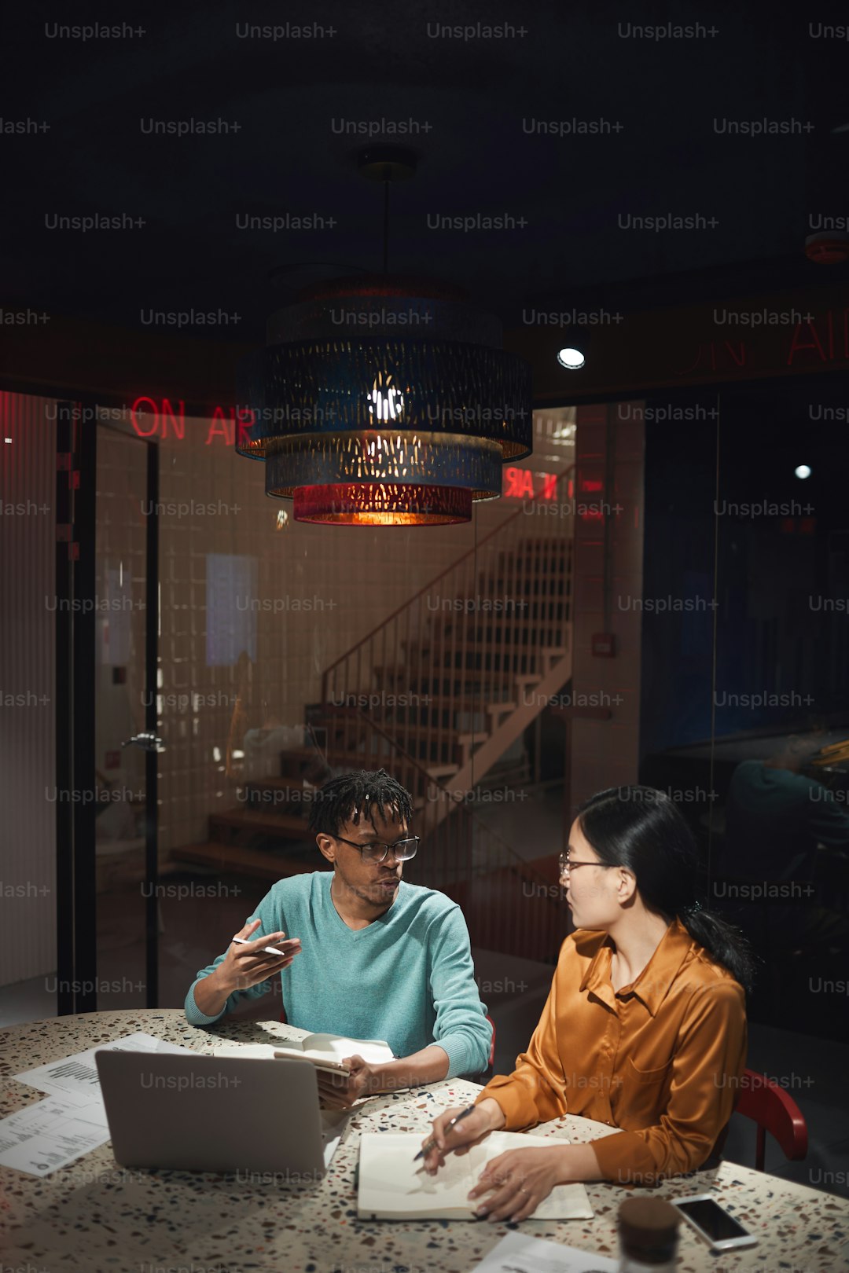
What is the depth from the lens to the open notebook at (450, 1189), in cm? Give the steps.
Opposite edges: (357, 1185), (584, 1186)
True span across the line of sight ~ 35.7 cm
Apparent span = sqrt((584 - 357)**2 + (1186 - 1185)**2) = 227 px
Focal length ~ 1090 px
Distance = focal length * true span / apparent span = 1090 * 35.7 / 227 = 171.4 cm
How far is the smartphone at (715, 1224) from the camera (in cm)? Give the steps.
Opposite edges: (674, 1201), (754, 1245)
True span across the line of sight ~ 13.6 cm
Apparent span = sqrt((754 - 674)**2 + (1245 - 1201)**2) = 91 px
Distance = focal length * true span / apparent span = 1090 * 13.6 / 91 = 162.9 cm
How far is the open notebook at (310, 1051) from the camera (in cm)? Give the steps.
Opposite edges: (212, 1051), (393, 1058)
True span across the line of sight ~ 36.2 cm
Apparent span = sqrt((393 - 212)**2 + (1058 - 1051)**2) = 181 px
Distance = focal length * true span / apparent span = 1090 * 36.2 / 181 = 218.0 cm
